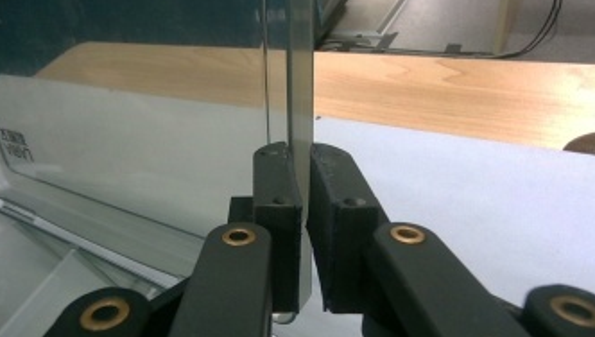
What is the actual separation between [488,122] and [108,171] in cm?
21.5

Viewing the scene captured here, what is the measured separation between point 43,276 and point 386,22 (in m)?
1.73

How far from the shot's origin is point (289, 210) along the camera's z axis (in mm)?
78

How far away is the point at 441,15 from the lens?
5.408 ft

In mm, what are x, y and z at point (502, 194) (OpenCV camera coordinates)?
(92, 12, 180)

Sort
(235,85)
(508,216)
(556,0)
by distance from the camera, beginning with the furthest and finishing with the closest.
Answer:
(556,0) > (508,216) > (235,85)

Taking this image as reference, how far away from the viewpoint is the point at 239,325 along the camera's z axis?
51 mm

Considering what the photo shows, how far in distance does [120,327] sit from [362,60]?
29.6 centimetres

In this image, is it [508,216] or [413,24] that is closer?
[508,216]

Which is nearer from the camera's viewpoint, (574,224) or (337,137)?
(574,224)

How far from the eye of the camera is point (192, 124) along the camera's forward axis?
0.463 ft

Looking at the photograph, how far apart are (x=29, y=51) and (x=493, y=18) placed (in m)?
1.70

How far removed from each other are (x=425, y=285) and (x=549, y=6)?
5.883 feet

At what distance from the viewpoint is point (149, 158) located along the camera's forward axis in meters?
0.16

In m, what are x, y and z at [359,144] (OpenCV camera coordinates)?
(0.034, -0.013, 0.222)

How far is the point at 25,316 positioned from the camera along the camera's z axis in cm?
13.9

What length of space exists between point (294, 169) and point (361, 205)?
0.02m

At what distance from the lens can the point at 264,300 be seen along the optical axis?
0.06 m

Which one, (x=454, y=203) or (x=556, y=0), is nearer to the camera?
(x=454, y=203)

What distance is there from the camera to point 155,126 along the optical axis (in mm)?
154

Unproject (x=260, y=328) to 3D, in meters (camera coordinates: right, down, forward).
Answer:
(-0.005, 0.022, 0.051)

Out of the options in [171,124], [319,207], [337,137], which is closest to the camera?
[319,207]

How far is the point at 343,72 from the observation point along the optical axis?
1.023 ft
